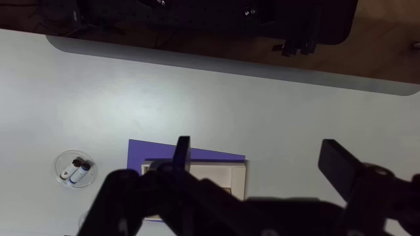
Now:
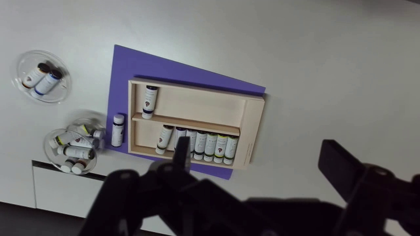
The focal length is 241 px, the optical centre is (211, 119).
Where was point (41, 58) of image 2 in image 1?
[73, 155]
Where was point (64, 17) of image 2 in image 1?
[91, 125]
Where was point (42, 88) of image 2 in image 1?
[75, 178]
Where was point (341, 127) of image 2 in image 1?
[308, 177]
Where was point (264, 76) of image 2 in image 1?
[242, 147]
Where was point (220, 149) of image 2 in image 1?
hidden
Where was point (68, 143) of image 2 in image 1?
hidden
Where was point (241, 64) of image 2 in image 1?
[224, 141]
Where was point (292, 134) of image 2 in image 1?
[272, 187]
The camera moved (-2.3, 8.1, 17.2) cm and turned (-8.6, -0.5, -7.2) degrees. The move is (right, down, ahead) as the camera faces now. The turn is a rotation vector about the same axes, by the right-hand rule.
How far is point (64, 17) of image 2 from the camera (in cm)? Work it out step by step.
Same point in image 1: (91, 125)
Lens distortion: small
With the camera's turn undone = (91, 125) rotated by (8.6, 0.5, 7.2) degrees = (95, 74)
Shift in y = 74 - 17 = 57 px
Pixels from centre = 74 - 119 = -45 px
Depth = (focal length * move down - pixels from centre * move ahead) / shift = (241 * 8.1 - (-45) * 17.2) / 57 = (1952.1 - (-774)) / 57 = 2726.1 / 57 = 47.8 cm
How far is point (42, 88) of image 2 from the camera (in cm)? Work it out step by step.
Same point in image 1: (75, 178)
Lens distortion: small
With the camera's turn undone = (75, 178) rotated by (8.6, 0.5, 7.2) degrees = (76, 124)
Shift in y = 124 - 88 = 36 px
Pixels from centre = 124 - 119 = 5 px
Depth = (focal length * move down - pixels from centre * move ahead) / shift = (241 * 8.1 - 5 * 17.2) / 36 = (1952.1 - 86) / 36 = 1866.1 / 36 = 51.8 cm
